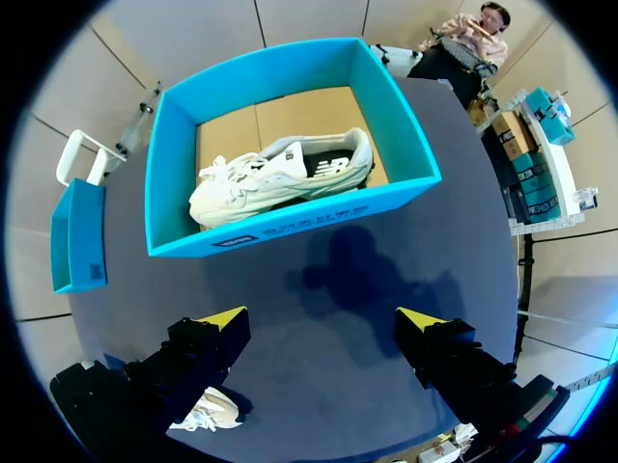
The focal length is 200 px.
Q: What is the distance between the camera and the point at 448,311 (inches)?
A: Somewhere near 12.7in.
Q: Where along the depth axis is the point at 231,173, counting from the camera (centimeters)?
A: Roughly 24.7cm.
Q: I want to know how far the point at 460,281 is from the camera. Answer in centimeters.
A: Its depth is about 32.9cm.
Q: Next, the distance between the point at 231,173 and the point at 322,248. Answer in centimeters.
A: I get 18.3cm.
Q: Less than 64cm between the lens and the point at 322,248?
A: Yes.
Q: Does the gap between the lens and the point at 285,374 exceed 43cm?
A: No.
